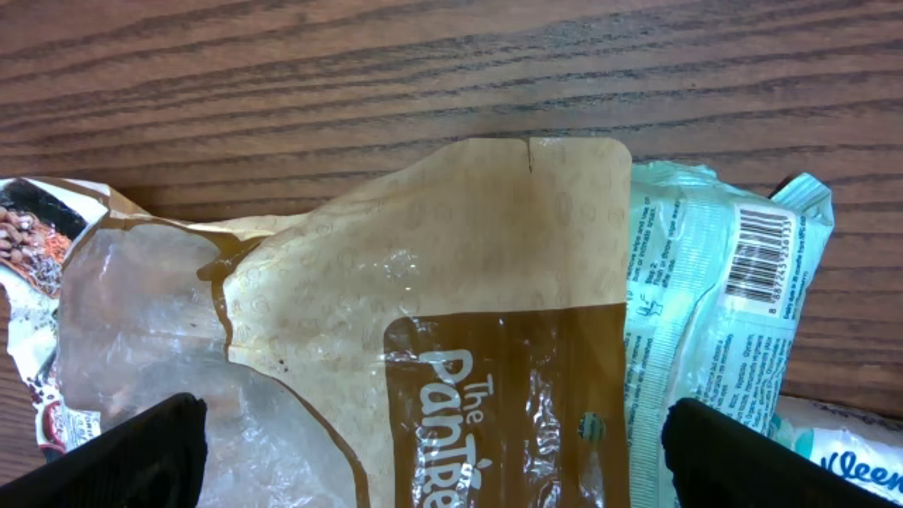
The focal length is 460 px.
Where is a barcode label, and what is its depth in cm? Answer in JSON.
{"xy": [766, 225], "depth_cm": 12.0}
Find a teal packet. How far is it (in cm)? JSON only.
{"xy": [725, 247], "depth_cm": 12.1}
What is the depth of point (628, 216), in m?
0.121
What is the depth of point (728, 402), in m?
0.124
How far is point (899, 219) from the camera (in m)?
0.135
